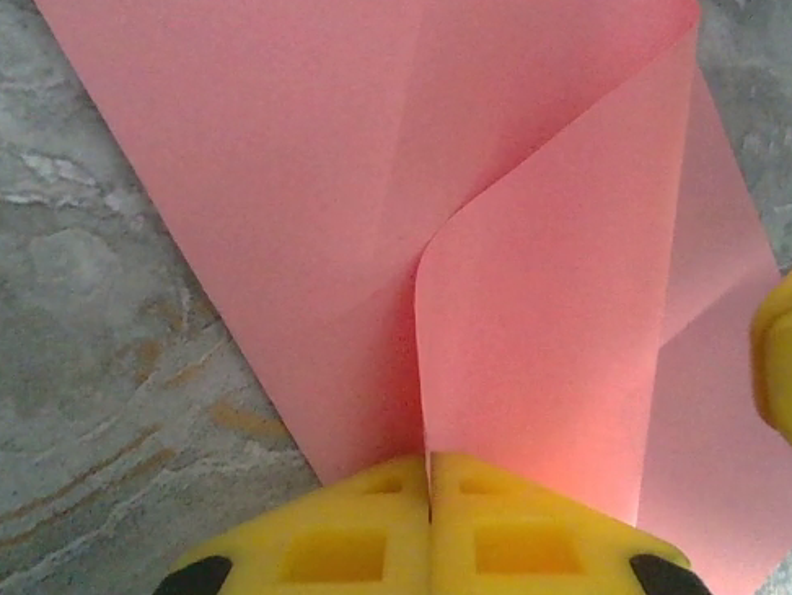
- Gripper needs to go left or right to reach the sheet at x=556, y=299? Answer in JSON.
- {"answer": "right"}
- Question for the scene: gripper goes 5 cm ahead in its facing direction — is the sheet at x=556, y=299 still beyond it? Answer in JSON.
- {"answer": false}
